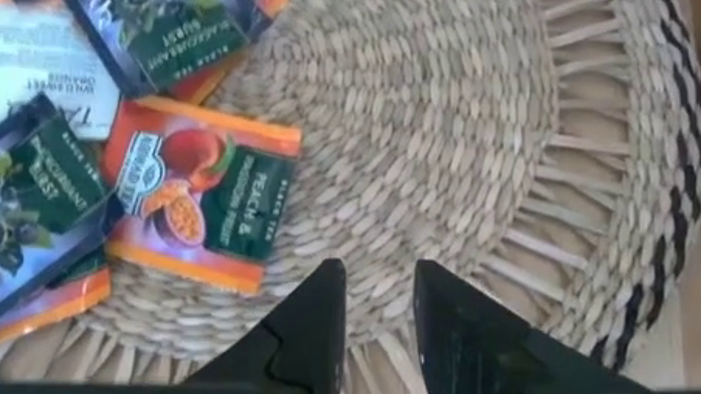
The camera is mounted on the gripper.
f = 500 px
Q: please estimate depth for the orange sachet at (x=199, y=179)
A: 19.3 cm.
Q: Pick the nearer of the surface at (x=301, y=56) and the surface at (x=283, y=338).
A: The surface at (x=283, y=338).
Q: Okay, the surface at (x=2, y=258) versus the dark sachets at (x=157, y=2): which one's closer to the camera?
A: The surface at (x=2, y=258).
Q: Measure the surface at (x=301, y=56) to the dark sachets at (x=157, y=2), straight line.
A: 6.4 cm.
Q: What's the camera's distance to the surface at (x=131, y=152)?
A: 19.5 cm.
